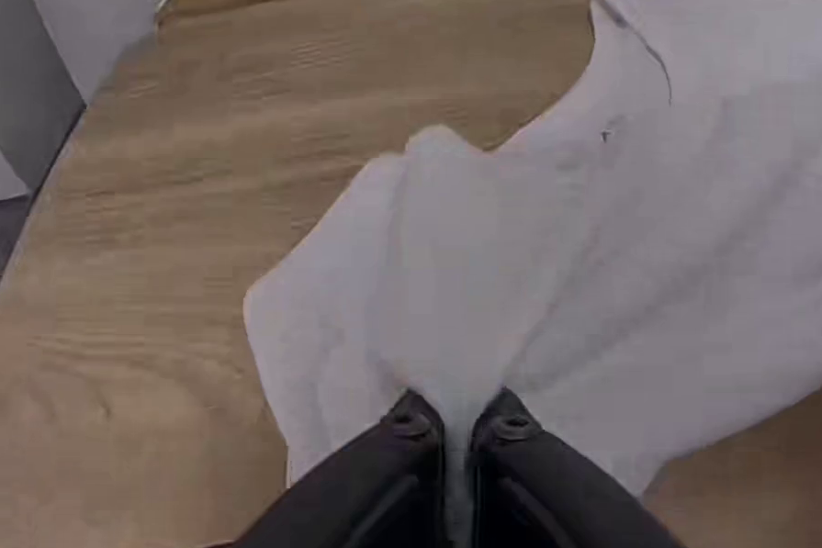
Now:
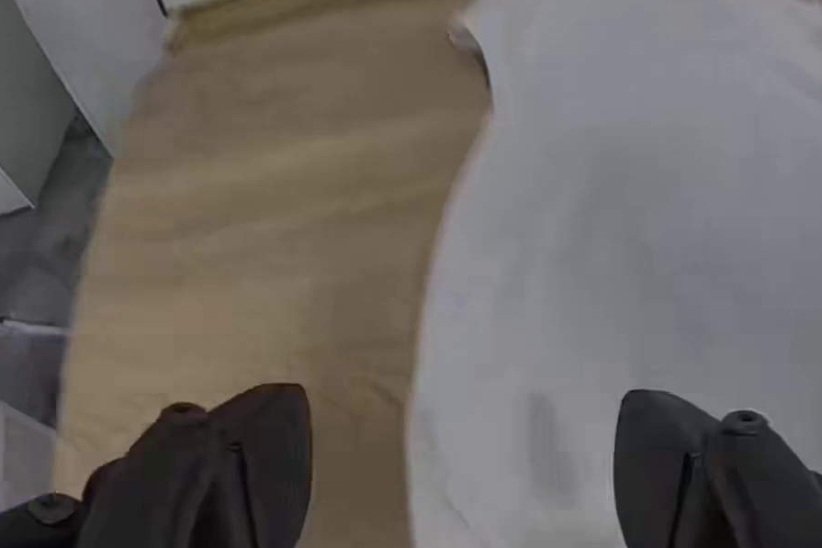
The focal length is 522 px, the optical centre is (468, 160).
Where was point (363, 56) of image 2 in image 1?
[348, 32]
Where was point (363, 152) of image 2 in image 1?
[332, 123]
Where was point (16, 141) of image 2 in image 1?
[17, 126]
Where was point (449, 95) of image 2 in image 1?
[428, 71]
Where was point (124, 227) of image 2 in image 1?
[76, 185]
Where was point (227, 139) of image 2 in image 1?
[195, 104]
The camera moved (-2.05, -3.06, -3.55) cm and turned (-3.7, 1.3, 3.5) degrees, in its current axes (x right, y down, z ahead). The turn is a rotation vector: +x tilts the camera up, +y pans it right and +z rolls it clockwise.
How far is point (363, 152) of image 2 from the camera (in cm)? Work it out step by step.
Same point in image 1: (332, 123)
Lens distortion: small
Corrected for the turn = (332, 123) rotated by (3.7, -1.3, -3.5) degrees = (315, 97)
Disparity in y = 97 − 152 = -55 px
Pixels from centre = 97 − 160 = -63 px
Depth = (focal length × move down − pixels from centre × move ahead) / disparity = (522 × (-3.06) − (-63) × (-3.55)) / (-55) = (-1597.32 − 223.65) / (-55) = -1820.97 / (-55) = 33.1 cm
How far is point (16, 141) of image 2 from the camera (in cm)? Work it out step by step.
Same point in image 1: (17, 126)
Lens distortion: too large to triangulate
Depth by eye ≈ 122.9 cm
